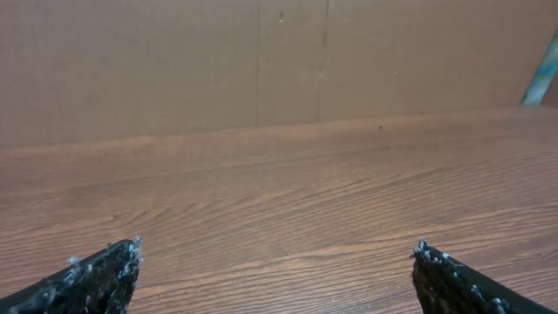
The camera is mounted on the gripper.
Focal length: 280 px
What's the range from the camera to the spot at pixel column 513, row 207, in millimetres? 410
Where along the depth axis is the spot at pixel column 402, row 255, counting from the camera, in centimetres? 32.5
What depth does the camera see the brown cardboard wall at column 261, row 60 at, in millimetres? 588
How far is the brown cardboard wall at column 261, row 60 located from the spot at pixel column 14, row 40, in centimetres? 41.6
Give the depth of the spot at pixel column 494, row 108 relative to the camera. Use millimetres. 821
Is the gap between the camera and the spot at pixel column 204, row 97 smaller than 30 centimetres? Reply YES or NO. NO.
